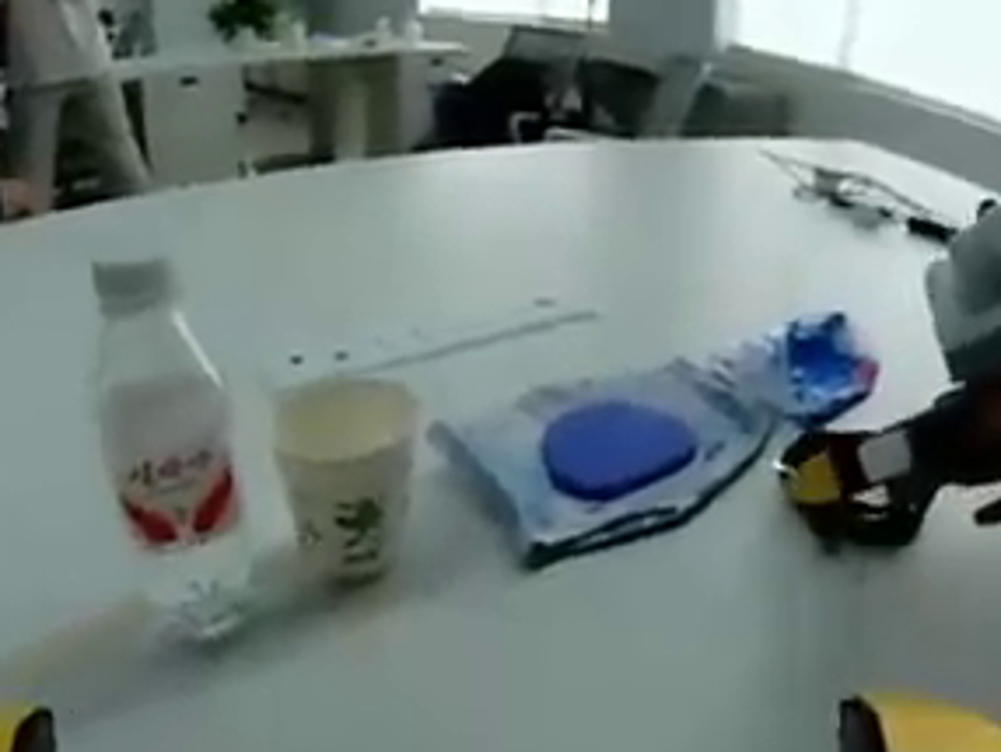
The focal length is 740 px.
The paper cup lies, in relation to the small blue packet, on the left side of it in the image.
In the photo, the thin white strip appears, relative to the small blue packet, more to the left.
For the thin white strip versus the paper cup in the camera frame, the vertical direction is up.
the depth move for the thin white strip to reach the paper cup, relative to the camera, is closer
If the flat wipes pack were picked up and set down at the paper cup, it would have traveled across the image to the left.
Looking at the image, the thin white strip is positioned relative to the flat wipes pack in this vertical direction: up.
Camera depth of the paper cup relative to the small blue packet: closer.
